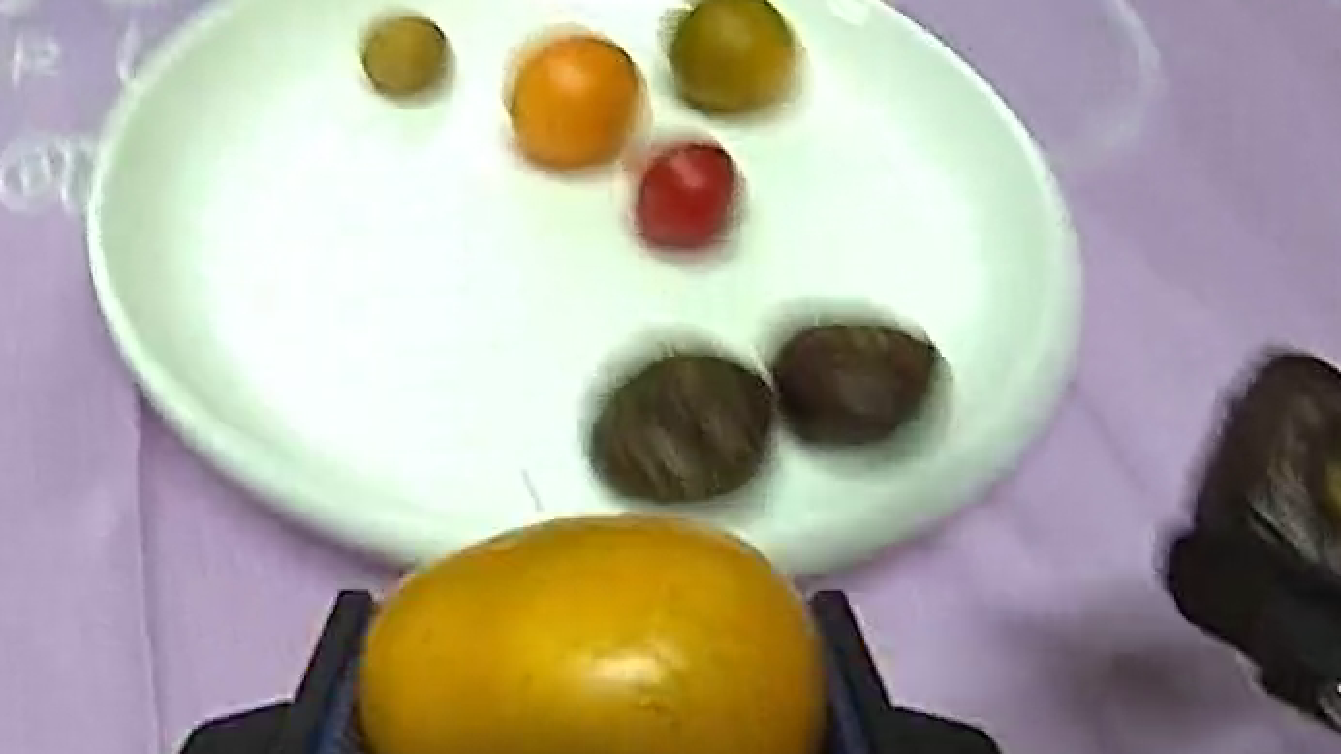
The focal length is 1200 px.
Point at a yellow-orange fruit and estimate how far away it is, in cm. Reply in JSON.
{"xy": [592, 725], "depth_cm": 9.0}
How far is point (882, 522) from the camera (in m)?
0.23
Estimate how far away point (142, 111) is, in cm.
30.4
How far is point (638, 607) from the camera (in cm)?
9.5
